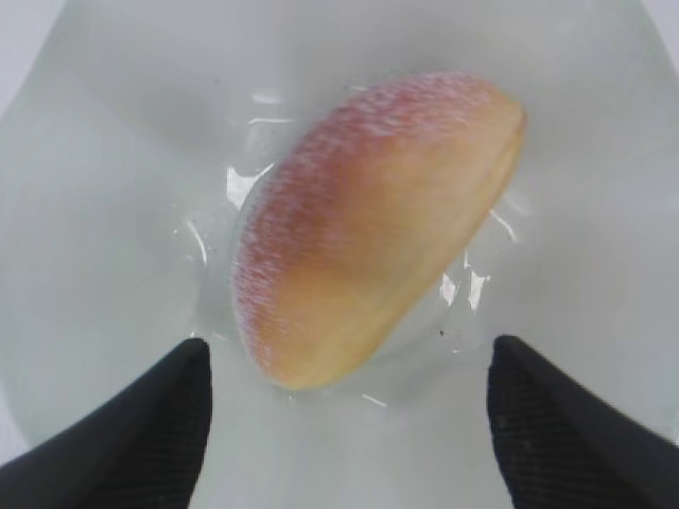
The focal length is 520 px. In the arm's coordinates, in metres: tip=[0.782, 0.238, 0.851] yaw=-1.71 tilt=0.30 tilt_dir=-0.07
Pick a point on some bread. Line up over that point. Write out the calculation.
Bread: at (380, 195)
Going straight down, the gripper lands at: (350, 342)
Offset right in the picture ≈ 0.007 m
Offset up in the picture ≈ 0.041 m
Picture right, in the arm's axes = (cos(yaw), sin(yaw)) = (cos(-1.71), sin(-1.71)) = (-0.139, -0.990)
Picture up, in the arm's axes = (-sin(yaw), cos(yaw)) = (0.990, -0.139)
Move = offset right × picture right + offset up × picture up = 0.007 × (-0.139, -0.990) + 0.041 × (0.990, -0.139) = (0.040, -0.013) m
Goal = tip + move = (0.782, 0.238) + (0.040, -0.013) = (0.822, 0.225) m
Distance to move = √(0.040² + (-0.013)²) = 0.042 m
Lined up already (within 0.02 m)? 0.042 ≥ 0.02, so no
